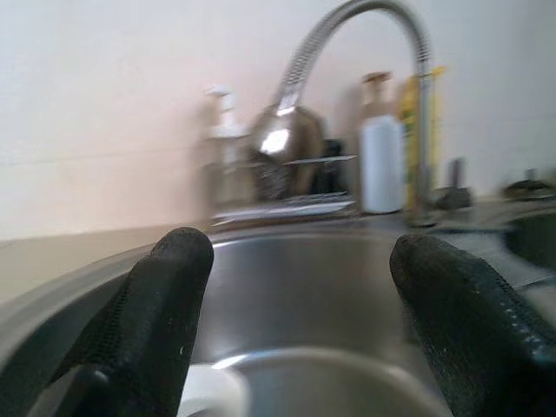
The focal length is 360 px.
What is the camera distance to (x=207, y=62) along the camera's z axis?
0.515m

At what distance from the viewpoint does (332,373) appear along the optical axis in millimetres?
444

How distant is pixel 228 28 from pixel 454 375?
20.83 inches

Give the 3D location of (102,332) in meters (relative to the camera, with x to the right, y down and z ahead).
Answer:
(-0.028, 0.020, 0.058)

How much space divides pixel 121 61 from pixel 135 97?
0.051m

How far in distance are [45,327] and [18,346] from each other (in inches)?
1.20

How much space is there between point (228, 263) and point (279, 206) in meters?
0.100

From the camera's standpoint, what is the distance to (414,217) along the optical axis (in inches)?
18.19

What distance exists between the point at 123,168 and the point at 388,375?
44.8cm

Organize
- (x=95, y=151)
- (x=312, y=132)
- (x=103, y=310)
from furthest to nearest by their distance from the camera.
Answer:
(x=95, y=151) > (x=312, y=132) > (x=103, y=310)

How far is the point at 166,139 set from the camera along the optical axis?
0.534 metres

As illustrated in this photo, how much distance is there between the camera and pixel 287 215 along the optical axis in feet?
1.610

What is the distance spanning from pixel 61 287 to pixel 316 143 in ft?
1.047

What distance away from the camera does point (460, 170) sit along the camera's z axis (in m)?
0.409

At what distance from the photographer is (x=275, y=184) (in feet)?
1.629

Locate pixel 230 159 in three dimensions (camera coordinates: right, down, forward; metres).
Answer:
(-0.068, -0.066, 0.504)

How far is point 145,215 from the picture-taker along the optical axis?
555 mm

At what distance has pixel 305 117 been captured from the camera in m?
0.462

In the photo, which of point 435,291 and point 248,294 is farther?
point 248,294

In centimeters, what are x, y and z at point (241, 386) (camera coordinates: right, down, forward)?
(-4.0, 18.5, 38.5)

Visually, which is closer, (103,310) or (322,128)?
(103,310)

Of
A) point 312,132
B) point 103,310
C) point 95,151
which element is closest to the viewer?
point 103,310
